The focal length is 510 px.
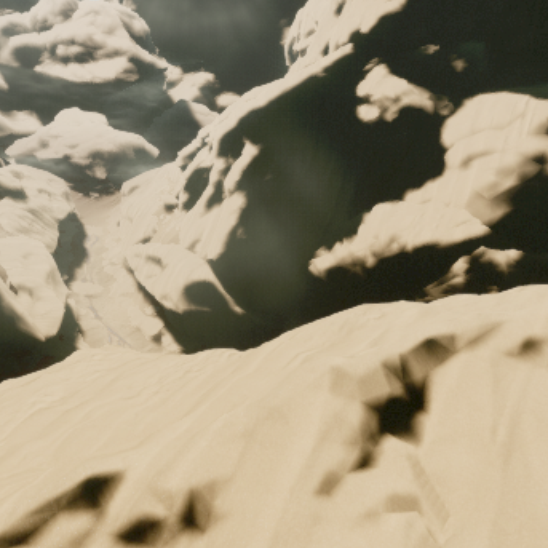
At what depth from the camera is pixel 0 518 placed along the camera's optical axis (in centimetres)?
715

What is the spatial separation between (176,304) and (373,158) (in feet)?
54.6

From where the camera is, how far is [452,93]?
110ft

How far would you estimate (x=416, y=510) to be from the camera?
23.0 ft

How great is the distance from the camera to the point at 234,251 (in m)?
35.7

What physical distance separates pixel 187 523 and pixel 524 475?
4573 millimetres

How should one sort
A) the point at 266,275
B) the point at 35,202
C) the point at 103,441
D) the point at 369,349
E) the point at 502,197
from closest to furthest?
the point at 369,349, the point at 103,441, the point at 502,197, the point at 266,275, the point at 35,202

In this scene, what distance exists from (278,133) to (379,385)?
29.3 metres

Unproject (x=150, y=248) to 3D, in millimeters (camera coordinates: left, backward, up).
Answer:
(9958, -39859, 2105)

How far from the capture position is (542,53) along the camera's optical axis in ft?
117

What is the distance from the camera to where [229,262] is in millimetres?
36423

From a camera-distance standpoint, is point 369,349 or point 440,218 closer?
point 369,349

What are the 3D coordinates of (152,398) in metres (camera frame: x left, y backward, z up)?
(2.83, -11.62, -2.83)

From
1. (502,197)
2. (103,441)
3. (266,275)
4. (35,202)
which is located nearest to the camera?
(103,441)

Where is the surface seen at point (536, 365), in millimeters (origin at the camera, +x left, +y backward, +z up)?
(-4139, -8862, -1431)

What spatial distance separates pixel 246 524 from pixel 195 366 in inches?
292

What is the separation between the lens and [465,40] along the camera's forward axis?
118 feet

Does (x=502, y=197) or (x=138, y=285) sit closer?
(x=502, y=197)

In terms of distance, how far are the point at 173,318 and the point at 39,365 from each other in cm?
1005

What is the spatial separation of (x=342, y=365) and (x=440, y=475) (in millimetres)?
1929

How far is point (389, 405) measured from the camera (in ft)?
26.4

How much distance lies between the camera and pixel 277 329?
35.7 m

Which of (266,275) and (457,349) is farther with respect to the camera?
(266,275)
